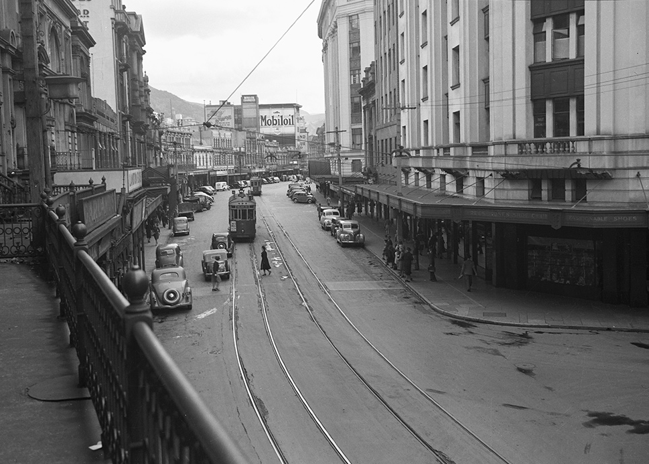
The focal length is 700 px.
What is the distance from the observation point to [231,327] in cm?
2410

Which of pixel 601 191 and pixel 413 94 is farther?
pixel 413 94

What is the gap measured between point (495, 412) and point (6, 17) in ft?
92.4

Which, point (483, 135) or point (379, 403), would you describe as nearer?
point (379, 403)

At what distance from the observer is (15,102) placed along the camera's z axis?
32997mm

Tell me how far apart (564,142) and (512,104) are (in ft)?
9.50

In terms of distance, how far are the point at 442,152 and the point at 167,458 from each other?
35.8 metres

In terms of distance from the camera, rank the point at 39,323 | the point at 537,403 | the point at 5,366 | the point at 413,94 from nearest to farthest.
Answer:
the point at 5,366 < the point at 39,323 < the point at 537,403 < the point at 413,94

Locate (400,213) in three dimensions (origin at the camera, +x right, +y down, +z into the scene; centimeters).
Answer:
(469, -112, 4298)

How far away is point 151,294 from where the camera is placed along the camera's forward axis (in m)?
28.0

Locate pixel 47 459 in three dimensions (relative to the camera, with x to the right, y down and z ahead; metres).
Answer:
(-2.07, 1.70, 5.22)

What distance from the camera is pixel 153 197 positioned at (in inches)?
2008

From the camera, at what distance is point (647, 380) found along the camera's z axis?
16493 mm

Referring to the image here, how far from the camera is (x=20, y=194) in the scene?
1122 inches

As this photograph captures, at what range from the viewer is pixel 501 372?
58.5 ft

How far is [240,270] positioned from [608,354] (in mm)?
22035

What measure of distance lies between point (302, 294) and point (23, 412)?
24.5 metres

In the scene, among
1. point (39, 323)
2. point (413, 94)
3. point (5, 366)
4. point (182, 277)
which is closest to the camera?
point (5, 366)

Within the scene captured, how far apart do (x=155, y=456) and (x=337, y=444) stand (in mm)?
9852

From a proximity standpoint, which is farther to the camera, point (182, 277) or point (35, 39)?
point (182, 277)

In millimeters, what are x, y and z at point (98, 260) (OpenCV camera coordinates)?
(-5605, 695, 17218)

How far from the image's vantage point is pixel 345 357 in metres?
19.5

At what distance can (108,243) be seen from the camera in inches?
749
